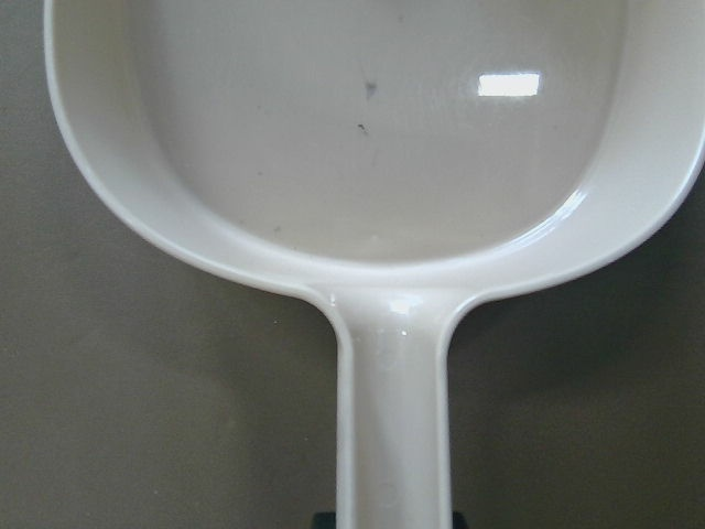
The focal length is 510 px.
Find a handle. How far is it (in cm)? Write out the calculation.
Position in the image: (392, 336)
Opposite edges: (338, 411), (446, 411)
Apparent size = 446 − 338 = 108 px
Physical size ≈ 2.8 cm
Depth = focal length × physical size / apparent size = 510 × 2.8 / 108 = 13.2 cm
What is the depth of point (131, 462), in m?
0.20
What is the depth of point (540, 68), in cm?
21.1
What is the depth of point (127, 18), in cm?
20.2
